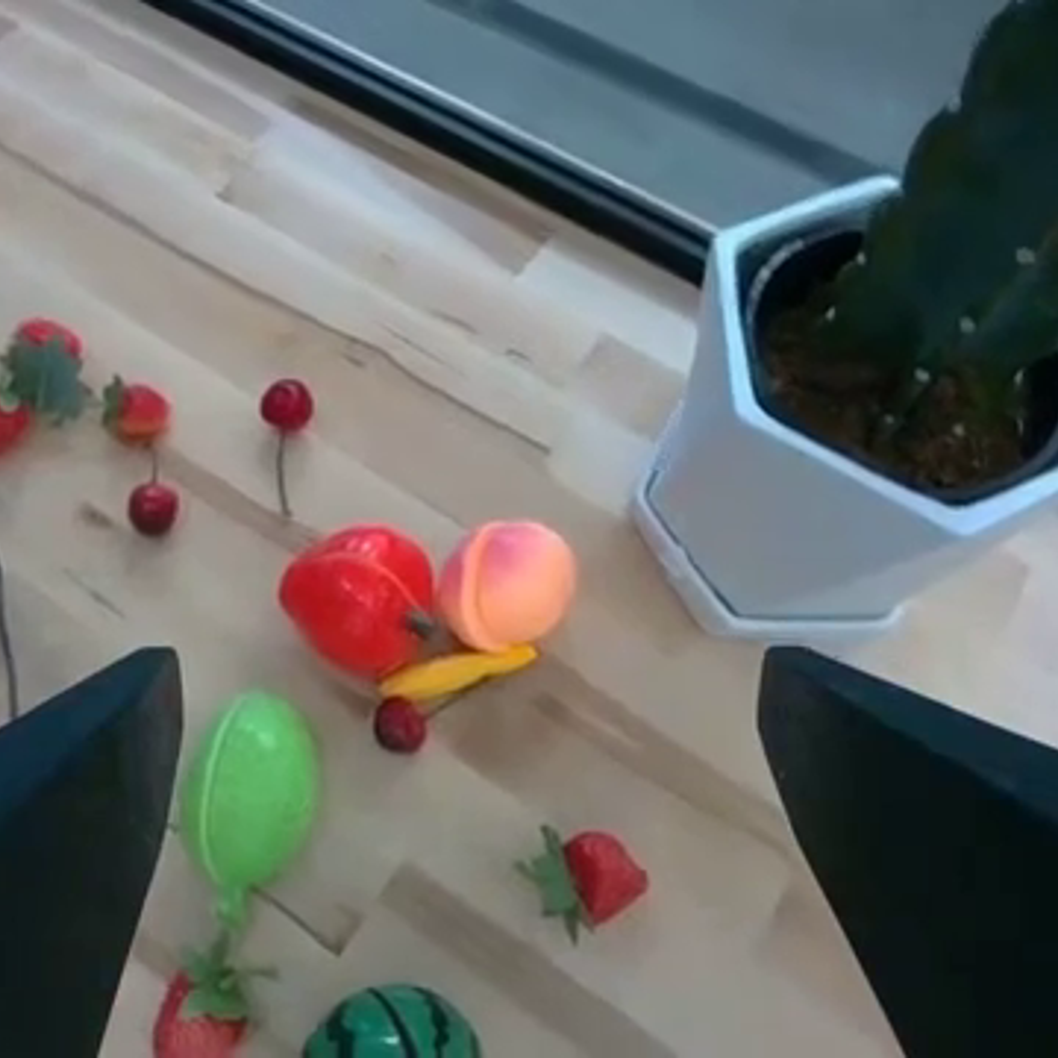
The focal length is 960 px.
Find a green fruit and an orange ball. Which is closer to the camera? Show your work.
Green fruit: at (251, 783), depth ≈ 34.3 cm
Orange ball: at (506, 583), depth ≈ 38.2 cm
Compare the depths: 34.3 < 38.2
Closer: green fruit
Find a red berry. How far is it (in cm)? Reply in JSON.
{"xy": [401, 730], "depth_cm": 38.0}
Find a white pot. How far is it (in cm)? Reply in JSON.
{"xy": [800, 545], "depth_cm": 33.4}
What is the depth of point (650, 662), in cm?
41.1
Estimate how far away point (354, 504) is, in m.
0.441
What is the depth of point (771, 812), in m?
0.384
